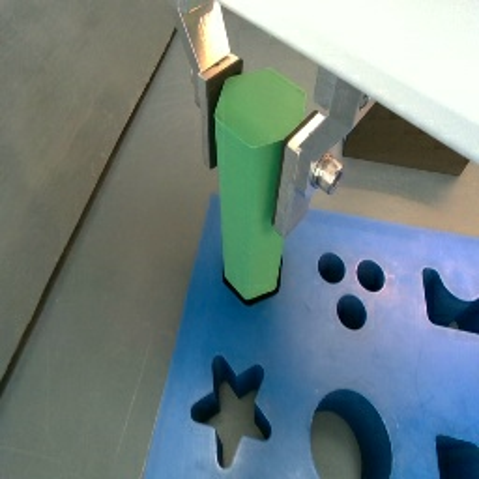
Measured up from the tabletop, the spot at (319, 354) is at 2 inches.
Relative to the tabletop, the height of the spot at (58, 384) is 0 inches.
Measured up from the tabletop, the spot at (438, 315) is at 1 inch.
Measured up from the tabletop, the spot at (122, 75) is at 1 inch.
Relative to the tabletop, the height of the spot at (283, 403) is 2 inches.
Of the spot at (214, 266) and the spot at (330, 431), the spot at (214, 266) is higher.
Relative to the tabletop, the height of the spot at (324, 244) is 2 inches.
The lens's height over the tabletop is 9 inches.
